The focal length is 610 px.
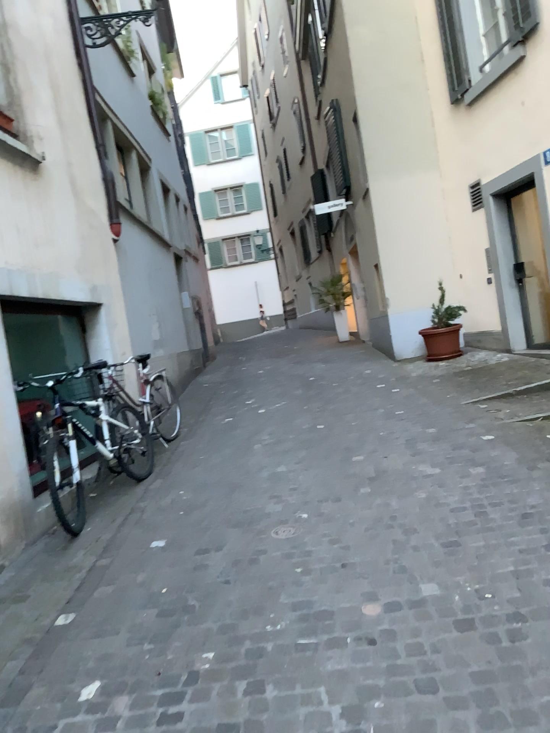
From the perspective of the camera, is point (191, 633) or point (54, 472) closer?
point (191, 633)

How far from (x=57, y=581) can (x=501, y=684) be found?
2287 millimetres

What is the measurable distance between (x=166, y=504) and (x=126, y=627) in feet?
5.20

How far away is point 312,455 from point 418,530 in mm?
1747

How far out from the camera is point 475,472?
3.98m

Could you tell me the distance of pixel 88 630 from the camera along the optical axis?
2.74m

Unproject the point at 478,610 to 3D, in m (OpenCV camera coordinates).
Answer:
(0.82, 1.01, 2.46)

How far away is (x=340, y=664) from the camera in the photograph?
7.36ft

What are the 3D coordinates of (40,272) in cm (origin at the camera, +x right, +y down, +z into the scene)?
(-172, -64, 450)

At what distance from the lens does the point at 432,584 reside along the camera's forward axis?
270cm

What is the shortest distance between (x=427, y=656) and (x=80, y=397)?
2942mm

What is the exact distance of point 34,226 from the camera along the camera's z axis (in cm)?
449

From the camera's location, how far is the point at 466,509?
11.2 ft

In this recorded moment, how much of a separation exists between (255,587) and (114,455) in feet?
7.39

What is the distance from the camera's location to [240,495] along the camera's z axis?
424 cm

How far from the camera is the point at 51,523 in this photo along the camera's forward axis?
13.1 feet

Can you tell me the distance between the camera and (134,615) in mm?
2803

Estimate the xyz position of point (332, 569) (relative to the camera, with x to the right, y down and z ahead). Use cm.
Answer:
(28, 102, 296)

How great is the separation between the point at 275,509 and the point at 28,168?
9.91ft
